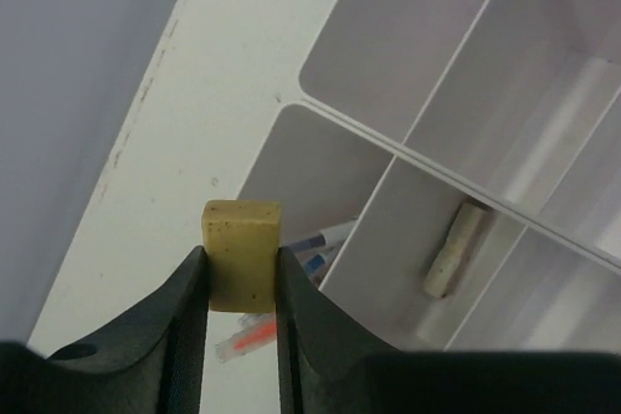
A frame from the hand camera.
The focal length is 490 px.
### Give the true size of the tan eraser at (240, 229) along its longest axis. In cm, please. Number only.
3.3

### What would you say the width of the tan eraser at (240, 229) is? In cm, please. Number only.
1.9

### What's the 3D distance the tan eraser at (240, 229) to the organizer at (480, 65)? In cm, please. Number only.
12.9

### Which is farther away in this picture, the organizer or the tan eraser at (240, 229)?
organizer

